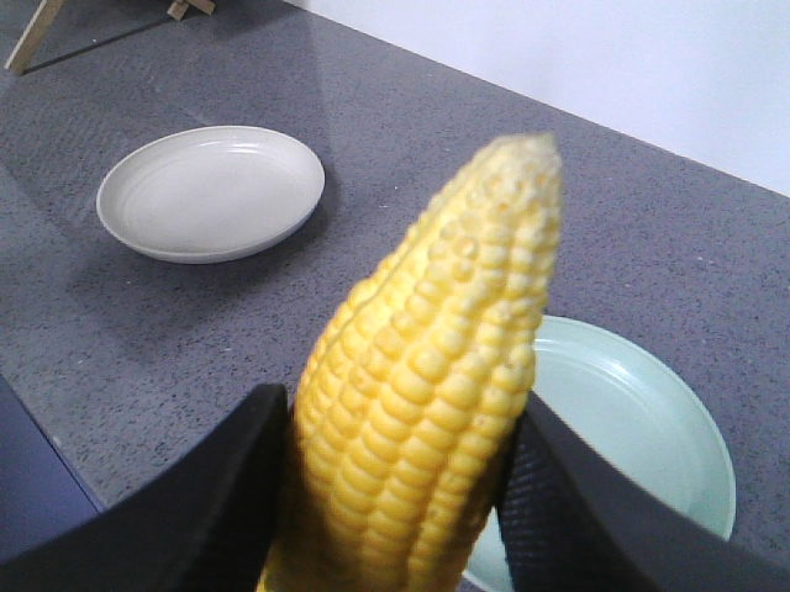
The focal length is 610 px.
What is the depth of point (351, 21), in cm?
87.7
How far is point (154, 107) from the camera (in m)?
0.73
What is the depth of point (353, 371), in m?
0.10
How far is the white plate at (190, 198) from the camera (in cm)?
53.8
